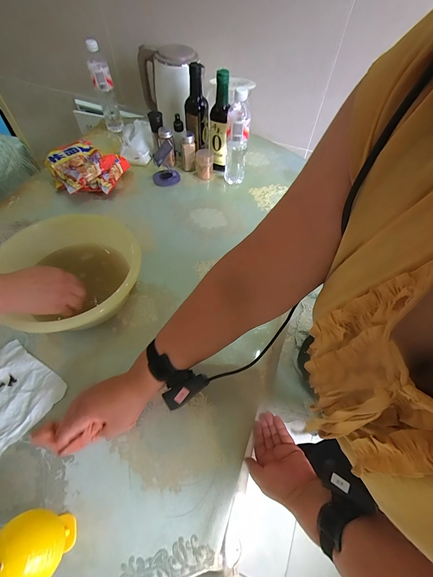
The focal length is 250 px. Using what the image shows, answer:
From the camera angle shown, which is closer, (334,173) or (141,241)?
(334,173)

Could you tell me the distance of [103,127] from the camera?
102.7 cm

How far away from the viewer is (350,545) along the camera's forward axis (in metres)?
0.27

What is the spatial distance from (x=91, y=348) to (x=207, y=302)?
32.4 cm

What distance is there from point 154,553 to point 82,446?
19.1 cm

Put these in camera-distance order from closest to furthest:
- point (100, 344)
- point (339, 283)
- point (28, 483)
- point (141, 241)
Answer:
point (339, 283) → point (28, 483) → point (100, 344) → point (141, 241)

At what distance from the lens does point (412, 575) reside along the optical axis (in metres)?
0.22

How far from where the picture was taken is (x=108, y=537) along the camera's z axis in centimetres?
35.0

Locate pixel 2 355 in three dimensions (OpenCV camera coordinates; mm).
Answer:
(-424, 136, 505)

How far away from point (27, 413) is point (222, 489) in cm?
36.3

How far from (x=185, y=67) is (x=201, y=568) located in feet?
3.90

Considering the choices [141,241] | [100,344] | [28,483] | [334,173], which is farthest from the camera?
[141,241]

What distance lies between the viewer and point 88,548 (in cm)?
34.4

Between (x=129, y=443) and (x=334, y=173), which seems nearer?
(x=334, y=173)

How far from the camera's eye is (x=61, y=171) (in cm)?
77.5

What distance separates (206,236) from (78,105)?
3.833ft

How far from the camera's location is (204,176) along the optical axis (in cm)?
87.5

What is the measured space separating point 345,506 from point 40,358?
56.7 cm

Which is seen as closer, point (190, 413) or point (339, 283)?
point (339, 283)

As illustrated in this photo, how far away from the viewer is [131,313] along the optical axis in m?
0.58

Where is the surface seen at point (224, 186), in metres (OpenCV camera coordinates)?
(0.027, -0.335, 0.880)

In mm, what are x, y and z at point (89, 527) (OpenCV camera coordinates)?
(-190, 358, 357)

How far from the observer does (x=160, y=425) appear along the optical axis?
17.14 inches
